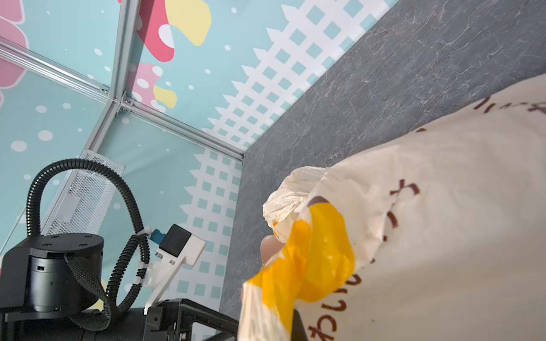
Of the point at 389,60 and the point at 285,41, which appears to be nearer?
the point at 389,60

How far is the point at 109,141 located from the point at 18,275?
60.7 centimetres

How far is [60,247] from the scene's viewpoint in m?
0.250

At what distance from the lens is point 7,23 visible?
26.24 inches

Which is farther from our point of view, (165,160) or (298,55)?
(165,160)

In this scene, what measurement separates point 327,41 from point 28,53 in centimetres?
75.9

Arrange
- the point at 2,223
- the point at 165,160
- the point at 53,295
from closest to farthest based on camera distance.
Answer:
the point at 53,295
the point at 2,223
the point at 165,160

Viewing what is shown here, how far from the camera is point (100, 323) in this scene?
25.6 centimetres

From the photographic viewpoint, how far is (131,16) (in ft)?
1.919

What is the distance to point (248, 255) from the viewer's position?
640 millimetres

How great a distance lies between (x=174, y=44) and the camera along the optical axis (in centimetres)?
66.2

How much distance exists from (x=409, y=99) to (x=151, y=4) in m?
0.562

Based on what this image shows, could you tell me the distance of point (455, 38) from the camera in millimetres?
346

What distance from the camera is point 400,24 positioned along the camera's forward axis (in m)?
0.453

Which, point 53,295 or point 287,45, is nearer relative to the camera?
point 53,295

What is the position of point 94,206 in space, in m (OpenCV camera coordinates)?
(-0.406, 0.079, 0.613)

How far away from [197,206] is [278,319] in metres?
0.806

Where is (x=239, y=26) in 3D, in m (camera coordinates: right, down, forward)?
(-0.073, -0.302, 0.604)

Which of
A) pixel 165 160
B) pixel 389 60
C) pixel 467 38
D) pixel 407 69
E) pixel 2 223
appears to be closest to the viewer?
pixel 467 38

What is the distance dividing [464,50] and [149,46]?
668mm

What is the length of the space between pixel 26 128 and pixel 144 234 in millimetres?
613

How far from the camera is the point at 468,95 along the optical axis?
0.304 metres

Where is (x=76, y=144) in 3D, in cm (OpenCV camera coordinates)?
(-51.5, -6.3, 71.6)
